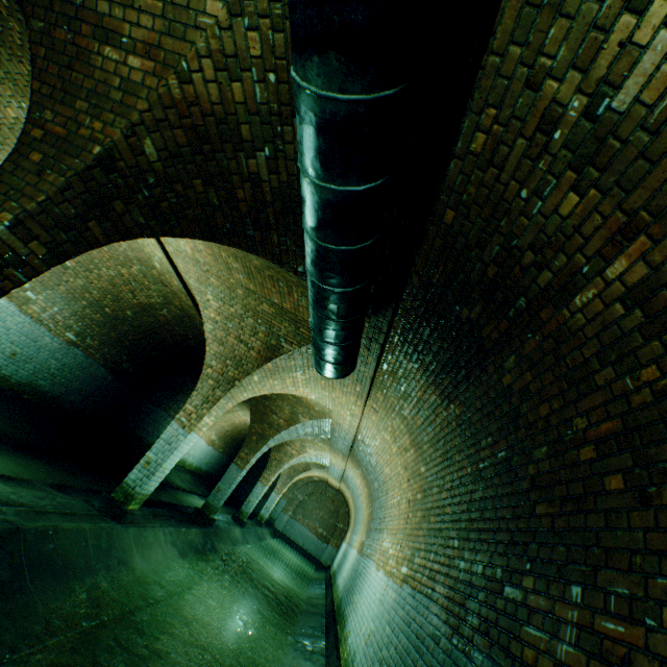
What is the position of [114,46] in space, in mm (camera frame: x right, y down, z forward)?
(-1742, -2280, 2648)

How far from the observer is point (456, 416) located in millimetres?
4039

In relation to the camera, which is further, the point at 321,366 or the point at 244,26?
the point at 321,366

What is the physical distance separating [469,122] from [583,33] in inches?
27.7

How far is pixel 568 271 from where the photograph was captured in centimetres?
211

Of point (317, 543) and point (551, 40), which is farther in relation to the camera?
point (317, 543)

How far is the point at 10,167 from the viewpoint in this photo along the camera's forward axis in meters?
2.80

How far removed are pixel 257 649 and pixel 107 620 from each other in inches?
124

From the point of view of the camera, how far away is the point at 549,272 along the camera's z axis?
2.25 metres

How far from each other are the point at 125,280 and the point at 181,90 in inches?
295

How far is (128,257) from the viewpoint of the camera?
8.04 meters

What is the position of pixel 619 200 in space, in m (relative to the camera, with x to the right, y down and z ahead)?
(1.48, -0.69, 1.73)

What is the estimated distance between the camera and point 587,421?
2059mm

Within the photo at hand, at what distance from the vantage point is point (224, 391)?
23.0ft

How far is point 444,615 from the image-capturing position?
315 cm

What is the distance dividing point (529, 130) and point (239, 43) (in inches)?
82.0

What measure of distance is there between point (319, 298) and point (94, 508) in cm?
589

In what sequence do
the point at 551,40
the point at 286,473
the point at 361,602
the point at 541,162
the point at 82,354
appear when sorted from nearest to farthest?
the point at 551,40, the point at 541,162, the point at 361,602, the point at 82,354, the point at 286,473

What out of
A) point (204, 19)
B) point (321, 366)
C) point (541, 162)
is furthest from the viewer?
point (321, 366)

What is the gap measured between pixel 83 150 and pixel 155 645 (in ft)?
19.5

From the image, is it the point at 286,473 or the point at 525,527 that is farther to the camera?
the point at 286,473

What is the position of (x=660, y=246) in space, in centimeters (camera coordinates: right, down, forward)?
(156, -41, 159)

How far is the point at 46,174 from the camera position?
2730 millimetres
